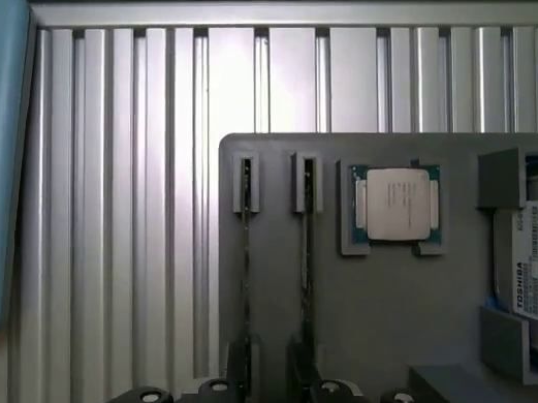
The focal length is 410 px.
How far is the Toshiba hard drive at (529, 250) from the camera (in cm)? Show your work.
Real span ≈ 6.3 cm
Endpoints: (529, 200), (529, 318)
Apparent span = 318 - 200 = 118 px
Depth = focal length * real span / apparent span = 410 * 6.3 / 118 = 21.9 cm
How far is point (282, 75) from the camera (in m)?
0.264
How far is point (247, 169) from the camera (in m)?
0.234
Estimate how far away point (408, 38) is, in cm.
26.4
